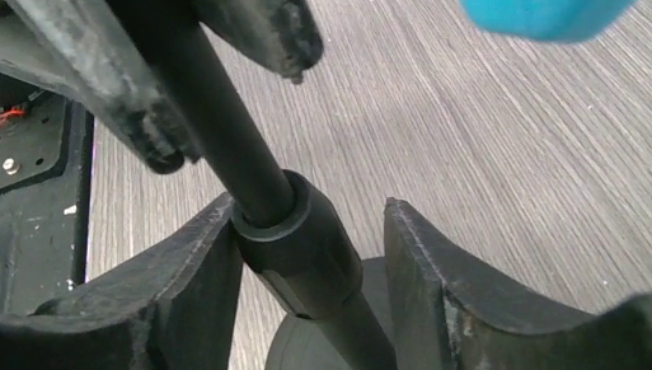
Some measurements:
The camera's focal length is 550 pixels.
(1) What's the depth to the spot at pixel (4, 305)? Answer in a sentence.
Solution: Looking through the camera, the spot at pixel (4, 305) is about 320 mm away.
(2) How far into the scene is the spot at pixel (13, 209), counting from the camera? Answer in a sentence.
Solution: The spot at pixel (13, 209) has a depth from the camera of 360 mm.
(3) checking depth order, the spot at pixel (334, 51) or the spot at pixel (95, 59) nearer the camera? Answer in a sentence.
Solution: Of the spot at pixel (334, 51) and the spot at pixel (95, 59), the camera is closer to the spot at pixel (95, 59).
(4) Is the spot at pixel (411, 258) nearer the camera than the spot at pixel (319, 85), or is it the reverse? Answer in a sentence.
Solution: In the comparison between the spot at pixel (411, 258) and the spot at pixel (319, 85), the closer to the camera is the spot at pixel (411, 258).
(5) Depth reading at the spot at pixel (599, 106)? Answer in a sentence.
Solution: From where the picture was taken, the spot at pixel (599, 106) is about 283 mm away.
(6) Can you measure the spot at pixel (13, 209) to the spot at pixel (319, 85)? Answer in a sentence.
Solution: The actual distance between the spot at pixel (13, 209) and the spot at pixel (319, 85) is close to 217 mm.
(7) If I drew a straight line from the spot at pixel (599, 106) to the spot at pixel (334, 51), how long would it be? Answer in a sentence.
Solution: The real-world distance between the spot at pixel (599, 106) and the spot at pixel (334, 51) is approximately 164 mm.
